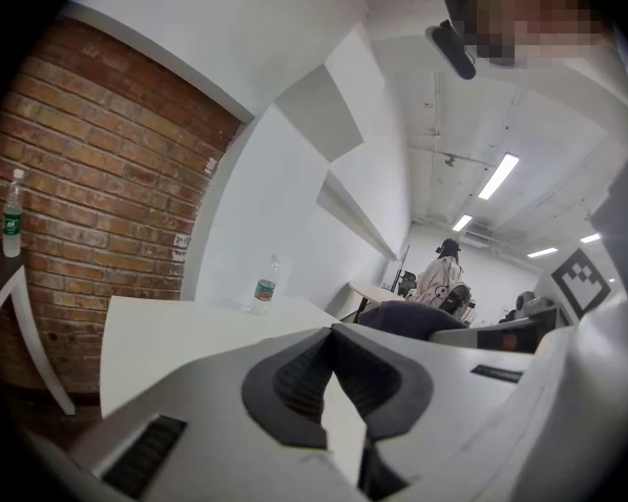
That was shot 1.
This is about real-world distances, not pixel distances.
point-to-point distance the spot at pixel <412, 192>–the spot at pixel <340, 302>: 10.4 ft.
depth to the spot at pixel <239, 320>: 1.5 ft.
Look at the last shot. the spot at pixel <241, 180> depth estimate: 1.5 ft.
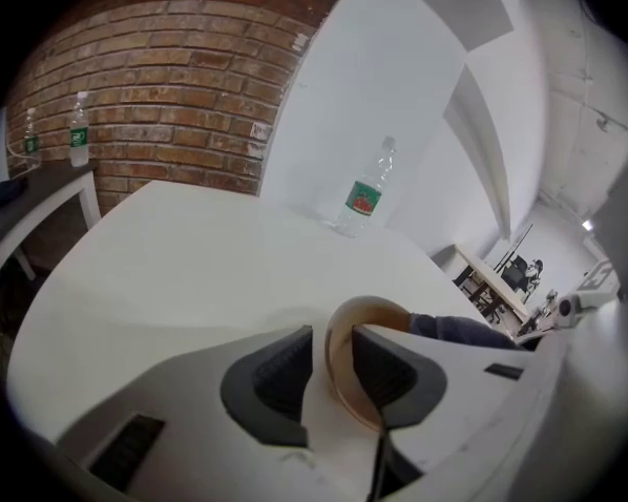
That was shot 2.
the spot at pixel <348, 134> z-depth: 1.0 ft.
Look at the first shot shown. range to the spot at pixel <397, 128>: 4.7 ft.
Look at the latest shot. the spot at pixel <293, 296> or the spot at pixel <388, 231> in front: The spot at pixel <293, 296>.
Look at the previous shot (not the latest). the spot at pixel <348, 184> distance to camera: 3.2 ft.
